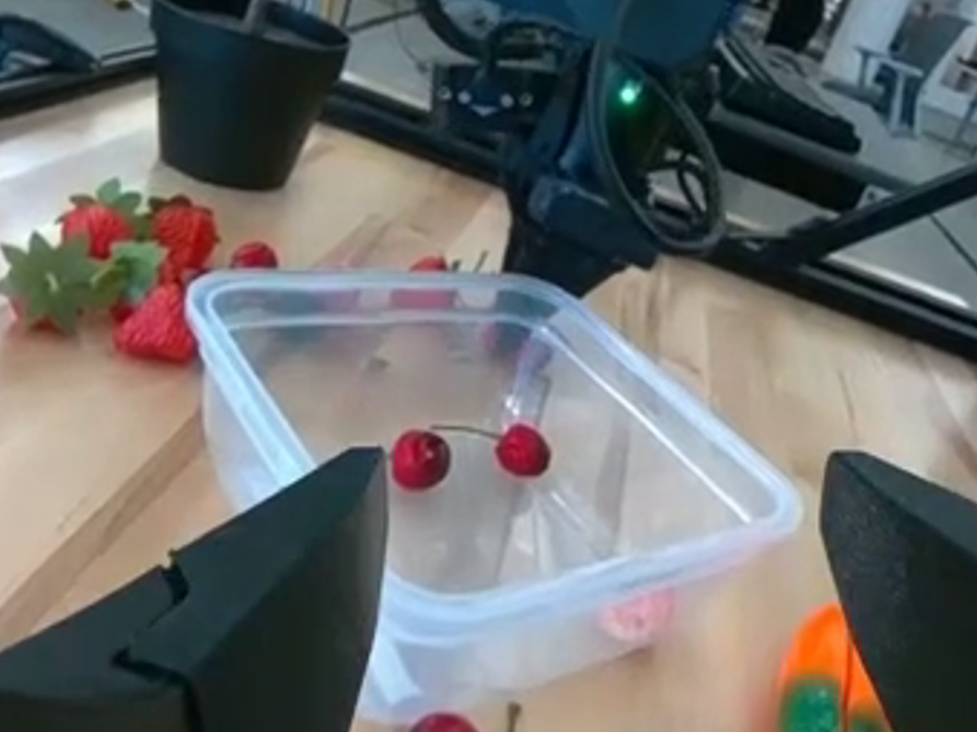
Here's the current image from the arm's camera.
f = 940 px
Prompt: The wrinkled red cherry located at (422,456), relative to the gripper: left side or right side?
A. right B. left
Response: B.

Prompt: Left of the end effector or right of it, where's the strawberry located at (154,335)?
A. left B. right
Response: A.

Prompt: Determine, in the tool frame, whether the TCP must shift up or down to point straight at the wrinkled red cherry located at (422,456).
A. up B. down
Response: B.

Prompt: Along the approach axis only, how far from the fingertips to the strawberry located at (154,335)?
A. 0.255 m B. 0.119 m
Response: A.

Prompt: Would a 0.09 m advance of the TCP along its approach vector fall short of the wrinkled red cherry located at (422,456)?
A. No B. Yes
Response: B.

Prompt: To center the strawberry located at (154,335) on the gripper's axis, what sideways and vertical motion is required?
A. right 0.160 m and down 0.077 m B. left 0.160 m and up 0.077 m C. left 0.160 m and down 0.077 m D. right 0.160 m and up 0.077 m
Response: C.

